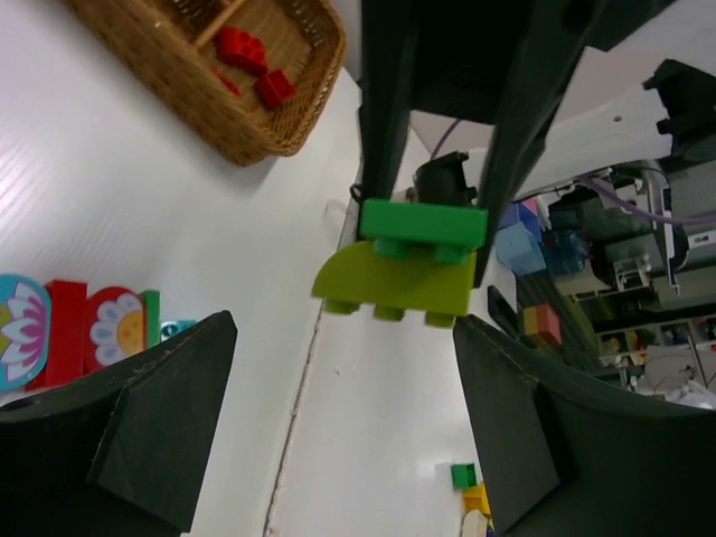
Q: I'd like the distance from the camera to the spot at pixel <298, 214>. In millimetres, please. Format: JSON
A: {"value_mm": 505}
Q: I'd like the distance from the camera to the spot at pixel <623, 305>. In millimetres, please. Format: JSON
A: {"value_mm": 5172}
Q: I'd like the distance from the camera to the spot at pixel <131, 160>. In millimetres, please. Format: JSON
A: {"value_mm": 352}
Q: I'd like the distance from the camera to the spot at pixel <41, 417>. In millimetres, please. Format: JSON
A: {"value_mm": 64}
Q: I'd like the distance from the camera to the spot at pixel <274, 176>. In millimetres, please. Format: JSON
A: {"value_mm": 488}
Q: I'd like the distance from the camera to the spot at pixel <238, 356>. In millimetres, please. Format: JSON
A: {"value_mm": 388}
